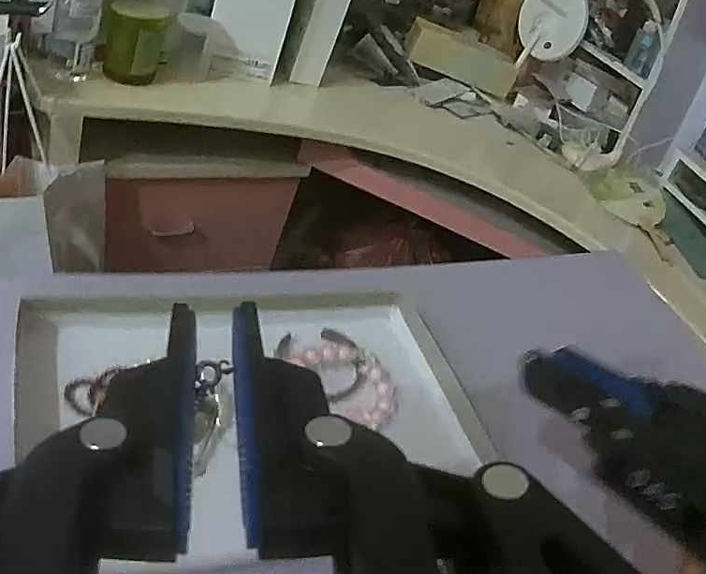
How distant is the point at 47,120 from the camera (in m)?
0.574

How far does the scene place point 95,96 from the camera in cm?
59.3

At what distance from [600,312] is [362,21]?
2.175 ft

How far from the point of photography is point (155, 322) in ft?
1.263

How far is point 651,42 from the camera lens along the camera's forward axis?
86.9cm

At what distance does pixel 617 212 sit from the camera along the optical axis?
0.881 metres

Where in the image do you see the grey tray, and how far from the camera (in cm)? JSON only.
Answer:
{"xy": [451, 386], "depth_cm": 43.5}

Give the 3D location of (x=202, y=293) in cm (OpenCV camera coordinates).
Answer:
(-11.1, 0.6, 42.0)

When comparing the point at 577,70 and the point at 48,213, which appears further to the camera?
the point at 577,70

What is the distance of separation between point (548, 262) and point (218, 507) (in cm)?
48.2

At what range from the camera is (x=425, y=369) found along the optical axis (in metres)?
0.449

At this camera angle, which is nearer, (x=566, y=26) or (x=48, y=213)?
(x=48, y=213)

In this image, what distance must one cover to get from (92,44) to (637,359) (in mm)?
728

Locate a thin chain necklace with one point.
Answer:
(210, 419)

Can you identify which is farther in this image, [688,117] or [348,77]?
[688,117]

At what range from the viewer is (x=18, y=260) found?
57.5 cm

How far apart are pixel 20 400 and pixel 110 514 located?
0.914 feet

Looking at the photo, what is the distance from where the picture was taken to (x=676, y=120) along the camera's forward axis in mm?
992

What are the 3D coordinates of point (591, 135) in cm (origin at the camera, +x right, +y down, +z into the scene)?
(46.3, -25.9, 100.0)
